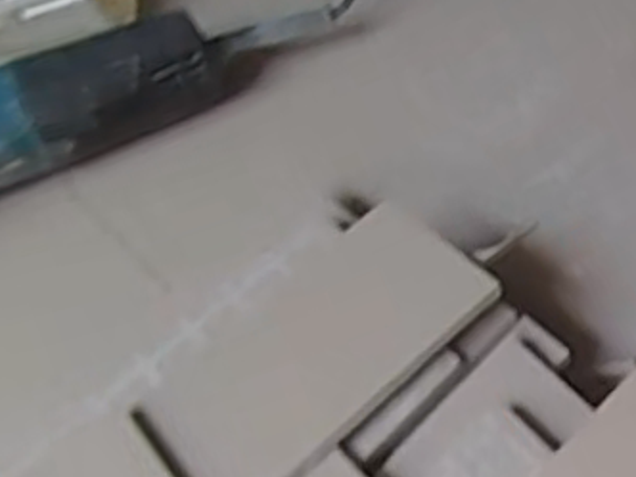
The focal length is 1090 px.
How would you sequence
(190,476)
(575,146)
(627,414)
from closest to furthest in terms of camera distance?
(627,414) < (190,476) < (575,146)

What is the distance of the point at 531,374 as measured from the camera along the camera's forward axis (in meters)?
0.467

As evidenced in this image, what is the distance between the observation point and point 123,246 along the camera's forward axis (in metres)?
0.617

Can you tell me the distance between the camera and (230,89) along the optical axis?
0.652m

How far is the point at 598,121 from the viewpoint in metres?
0.600

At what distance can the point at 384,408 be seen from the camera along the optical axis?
0.456m

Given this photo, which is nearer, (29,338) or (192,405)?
(192,405)

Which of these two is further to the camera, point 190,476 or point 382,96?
point 382,96

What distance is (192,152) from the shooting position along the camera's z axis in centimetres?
64.2

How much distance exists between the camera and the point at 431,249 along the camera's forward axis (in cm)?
48.9

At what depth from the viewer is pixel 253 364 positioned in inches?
18.92

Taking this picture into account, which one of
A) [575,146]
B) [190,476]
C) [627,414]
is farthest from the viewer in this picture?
[575,146]

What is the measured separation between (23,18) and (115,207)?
161 mm

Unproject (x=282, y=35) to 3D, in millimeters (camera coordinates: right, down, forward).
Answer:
(-20, -120, 651)

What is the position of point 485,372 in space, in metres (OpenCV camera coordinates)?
(0.072, 0.057, 0.469)

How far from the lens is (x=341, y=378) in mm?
459

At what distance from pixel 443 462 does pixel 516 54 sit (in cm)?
29.0

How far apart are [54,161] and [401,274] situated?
241 millimetres

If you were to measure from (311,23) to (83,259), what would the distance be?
0.605 feet

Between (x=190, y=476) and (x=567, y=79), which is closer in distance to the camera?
(x=190, y=476)

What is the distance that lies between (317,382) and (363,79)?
0.783 feet

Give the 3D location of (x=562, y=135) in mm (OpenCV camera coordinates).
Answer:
(137, -57, 597)

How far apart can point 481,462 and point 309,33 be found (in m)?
0.313
